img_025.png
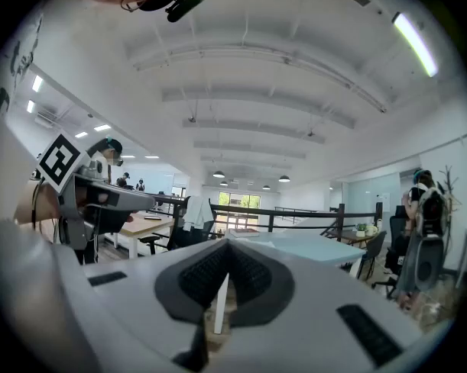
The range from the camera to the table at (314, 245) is 2.8 feet.
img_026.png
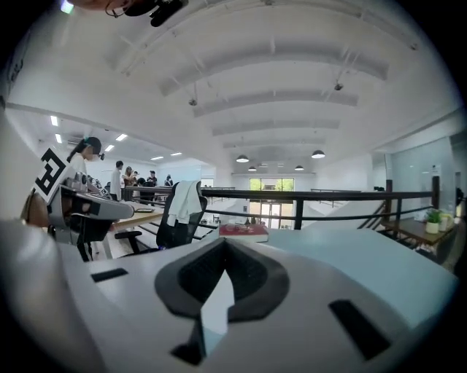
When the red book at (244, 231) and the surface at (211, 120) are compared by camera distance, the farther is the surface at (211, 120).
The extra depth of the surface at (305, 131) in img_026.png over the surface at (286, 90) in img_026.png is 5.2 feet.
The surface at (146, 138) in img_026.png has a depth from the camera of 7.7 feet.
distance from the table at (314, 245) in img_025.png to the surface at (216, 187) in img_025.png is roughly 19.0 feet
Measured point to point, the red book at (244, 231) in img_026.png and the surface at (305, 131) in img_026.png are 17.2 feet apart.
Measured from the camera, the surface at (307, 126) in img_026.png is 11.5 feet away.
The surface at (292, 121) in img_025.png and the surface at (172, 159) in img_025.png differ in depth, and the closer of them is the surface at (292, 121) in img_025.png.
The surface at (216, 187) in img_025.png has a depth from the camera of 21.0 feet.
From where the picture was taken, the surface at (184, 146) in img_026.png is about 11.8 feet away.
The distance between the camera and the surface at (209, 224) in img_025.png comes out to 4.1 feet.
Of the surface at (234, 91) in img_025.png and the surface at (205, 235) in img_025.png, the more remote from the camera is the surface at (234, 91) in img_025.png.
